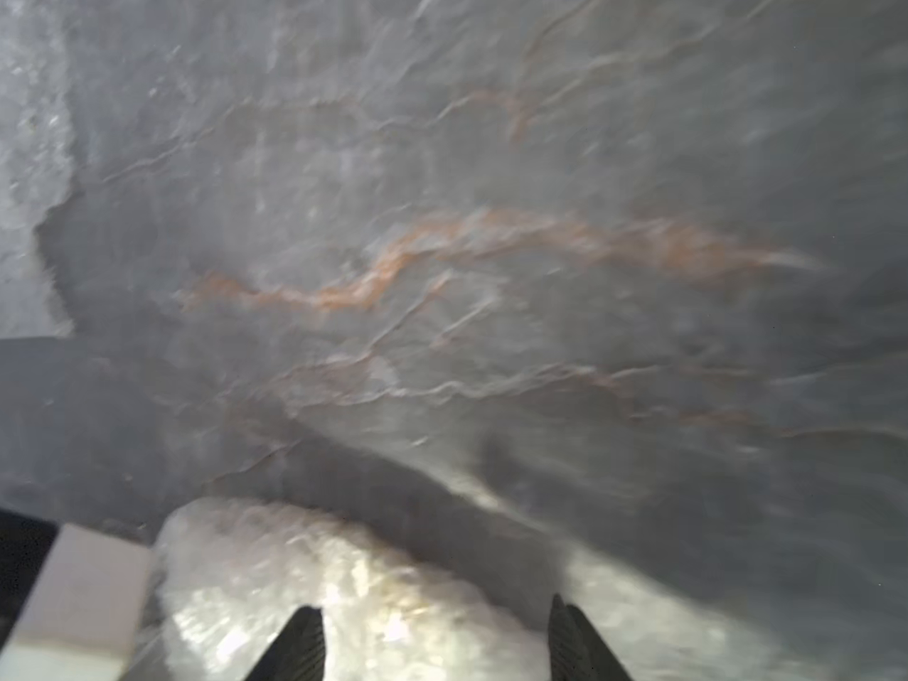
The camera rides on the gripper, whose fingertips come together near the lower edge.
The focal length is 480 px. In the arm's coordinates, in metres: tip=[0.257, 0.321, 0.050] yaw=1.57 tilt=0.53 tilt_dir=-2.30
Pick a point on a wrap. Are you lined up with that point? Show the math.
Wrap: at (436, 611)
Spot straight below the gripper: (485, 554)
Error right in the picture ≈ -0.010 m
Error up in the picture ≈ -0.012 m
Picture right, in the arm's axes = (cos(yaw), sin(yaw)) = (cos(1.57), sin(1.57)) = (0.001, 1.000)
Picture up, in the arm's axes = (-sin(yaw), cos(yaw)) = (-1.000, 0.001)
Move = error right × picture right + error up × picture up = -0.010 × (0.001, 1.000) + (-0.012) × (-1.000, 0.001) = (0.012, -0.010) m
New position = tip + move = (0.257, 0.321) + (0.012, -0.010) = (0.269, 0.311) m
Distance to move = √(0.012² + (-0.010)²) = 0.016 m
Lined up (within 0.02 m)? 0.016 < 0.02, so yes
